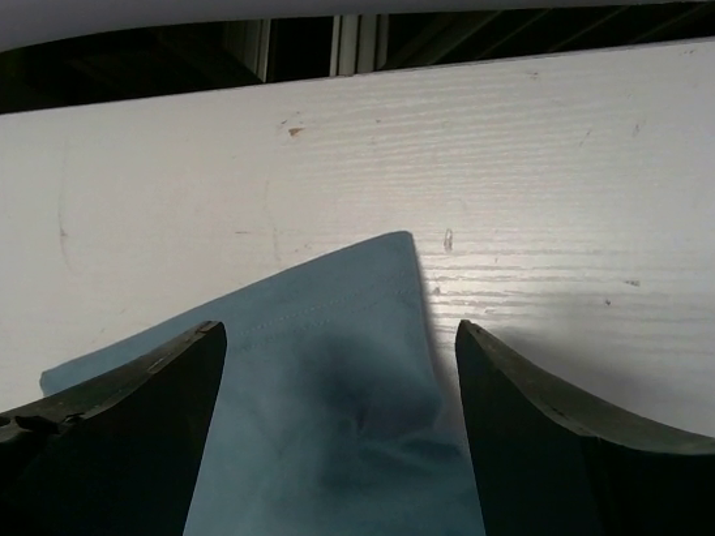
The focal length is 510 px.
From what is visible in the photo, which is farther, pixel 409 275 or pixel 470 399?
pixel 409 275

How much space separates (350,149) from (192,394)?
0.120 m

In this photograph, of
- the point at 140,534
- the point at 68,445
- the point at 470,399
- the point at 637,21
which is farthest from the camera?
the point at 637,21

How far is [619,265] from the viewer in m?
0.167

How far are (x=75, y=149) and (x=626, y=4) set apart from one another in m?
0.255

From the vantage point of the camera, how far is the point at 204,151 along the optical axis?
0.230m

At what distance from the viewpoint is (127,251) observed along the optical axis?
239 mm

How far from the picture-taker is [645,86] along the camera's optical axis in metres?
0.171

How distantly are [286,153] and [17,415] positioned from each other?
155 millimetres

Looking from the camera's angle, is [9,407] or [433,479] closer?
[433,479]

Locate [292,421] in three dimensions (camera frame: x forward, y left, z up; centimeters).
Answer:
(19.8, 2.5, -6.0)

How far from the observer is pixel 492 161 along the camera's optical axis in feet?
0.609

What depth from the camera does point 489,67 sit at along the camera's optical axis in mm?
190

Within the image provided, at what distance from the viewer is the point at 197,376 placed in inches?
4.94

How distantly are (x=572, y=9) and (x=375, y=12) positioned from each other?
8.1 centimetres

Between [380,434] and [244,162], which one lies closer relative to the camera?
[380,434]

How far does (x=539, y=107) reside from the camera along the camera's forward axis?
0.182 metres

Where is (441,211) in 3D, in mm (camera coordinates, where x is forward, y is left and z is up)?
(190, -31, 21)

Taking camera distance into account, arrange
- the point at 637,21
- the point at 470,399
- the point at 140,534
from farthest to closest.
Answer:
the point at 637,21
the point at 470,399
the point at 140,534

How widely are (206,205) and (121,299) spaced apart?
61 mm

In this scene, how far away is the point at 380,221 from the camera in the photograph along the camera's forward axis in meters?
0.197

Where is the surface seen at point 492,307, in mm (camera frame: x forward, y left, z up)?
(179, -48, -14)

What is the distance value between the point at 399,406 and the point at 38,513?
0.132m
